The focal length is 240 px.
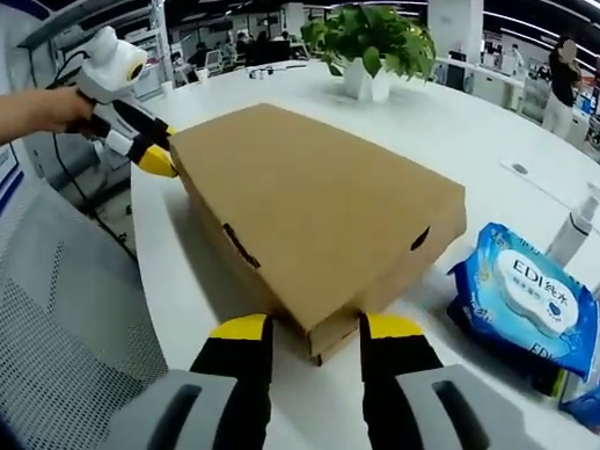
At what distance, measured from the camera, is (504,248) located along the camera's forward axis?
16.9 cm

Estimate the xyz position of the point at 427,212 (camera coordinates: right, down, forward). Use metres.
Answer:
(0.077, -0.006, 0.133)

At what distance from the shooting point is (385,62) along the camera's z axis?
0.49 meters

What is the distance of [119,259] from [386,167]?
29.4cm

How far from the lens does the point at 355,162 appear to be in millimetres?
176

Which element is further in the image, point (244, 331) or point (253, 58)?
point (253, 58)

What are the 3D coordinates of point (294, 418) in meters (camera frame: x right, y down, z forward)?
(-0.006, 0.137, 0.132)

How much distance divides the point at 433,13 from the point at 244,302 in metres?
5.91

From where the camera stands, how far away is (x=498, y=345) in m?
0.12

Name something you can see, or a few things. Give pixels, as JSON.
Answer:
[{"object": "small pump bottle", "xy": [575, 238]}, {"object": "grey mesh chair", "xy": [36, 329]}]

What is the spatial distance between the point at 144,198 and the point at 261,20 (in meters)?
6.63

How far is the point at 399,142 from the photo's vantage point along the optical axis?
1.328 ft

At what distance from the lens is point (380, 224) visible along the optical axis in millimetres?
131

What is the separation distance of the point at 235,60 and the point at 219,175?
579.2cm

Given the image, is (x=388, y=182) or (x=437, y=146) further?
(x=437, y=146)

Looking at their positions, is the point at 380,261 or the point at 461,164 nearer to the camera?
the point at 380,261

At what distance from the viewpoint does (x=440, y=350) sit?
0.15 m

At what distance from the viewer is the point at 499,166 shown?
331 mm
